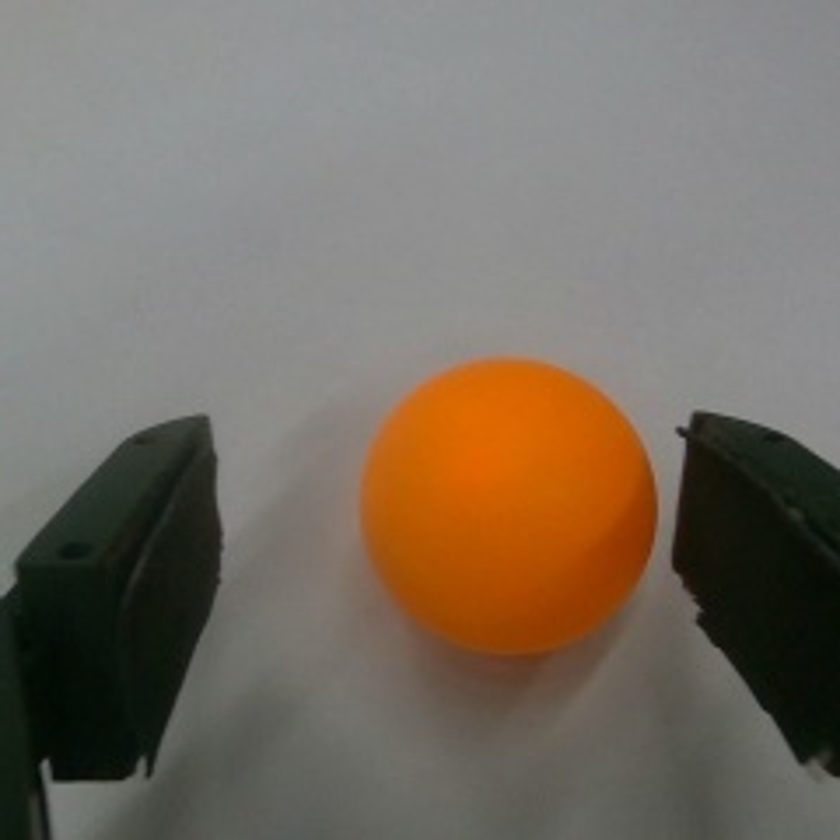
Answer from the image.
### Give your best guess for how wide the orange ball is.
37 mm

